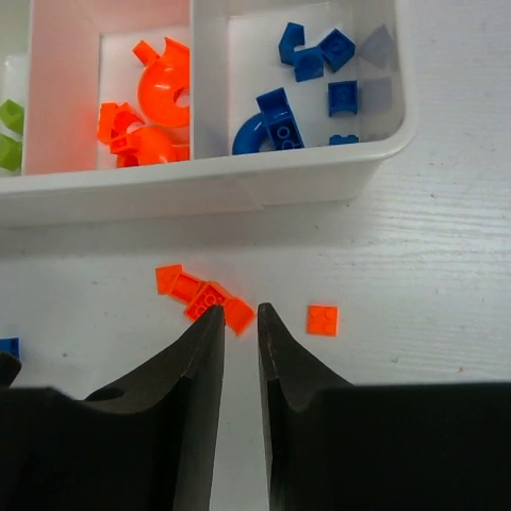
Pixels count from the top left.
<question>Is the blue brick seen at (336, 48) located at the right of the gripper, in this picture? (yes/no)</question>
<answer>Yes</answer>
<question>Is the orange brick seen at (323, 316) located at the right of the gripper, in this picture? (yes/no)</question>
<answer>Yes</answer>
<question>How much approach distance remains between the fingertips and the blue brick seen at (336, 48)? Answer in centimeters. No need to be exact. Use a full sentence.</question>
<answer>Along the gripper's pointing direction, the blue brick seen at (336, 48) lies ahead of the fingertips by 16 centimeters.</answer>
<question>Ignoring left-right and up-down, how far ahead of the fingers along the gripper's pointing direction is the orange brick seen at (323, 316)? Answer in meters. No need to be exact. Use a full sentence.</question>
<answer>Ignoring sideways offset, the orange brick seen at (323, 316) is ahead of the fingertips along the gripper's pointing direction by 0.04 meters.</answer>
